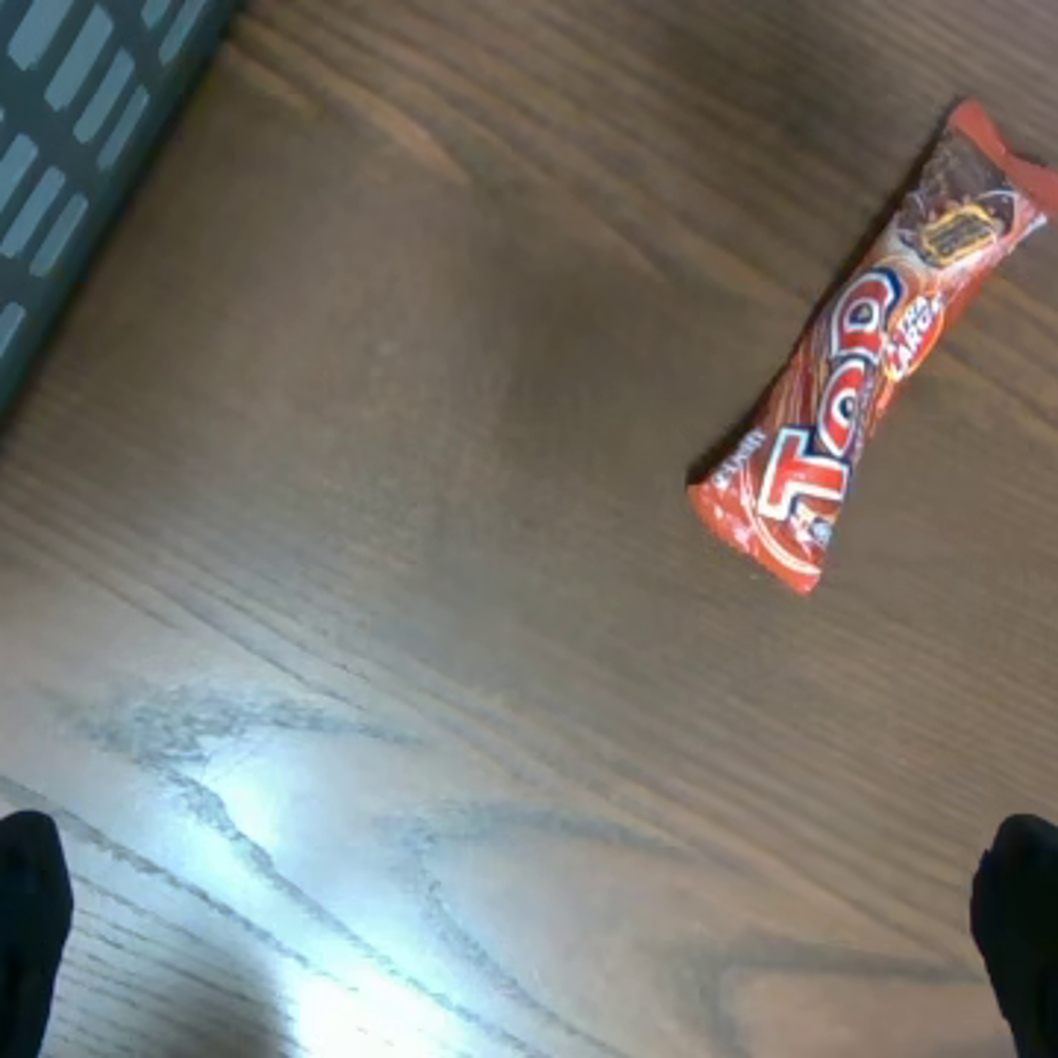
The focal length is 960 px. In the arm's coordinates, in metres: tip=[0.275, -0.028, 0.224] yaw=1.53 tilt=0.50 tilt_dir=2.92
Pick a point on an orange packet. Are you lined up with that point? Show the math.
Orange packet: at (985, 201)
Going straight down, the gripper lands at: (444, 651)
Offset right in the picture ≈ 0.185 m
Offset up in the picture ≈ 0.160 m
Picture right, in the arm's axes = (cos(yaw), sin(yaw)) = (cos(1.53), sin(1.53)) = (0.041, 0.999)
Picture up, in the arm's axes = (-sin(yaw), cos(yaw)) = (-0.999, 0.041)
Move = offset right * picture right + offset up * picture up = 0.185 * (0.041, 0.999) + 0.160 * (-0.999, 0.041) = (-0.152, 0.191) m
Goal = tip + move = (0.275, -0.028) + (-0.152, 0.191) = (0.123, 0.163) m
Length of the move = sqrt((-0.152)^2 + 0.191^2) = 0.244 m
Lined up (within 0.02 m)? 0.244 >= 0.02, so no
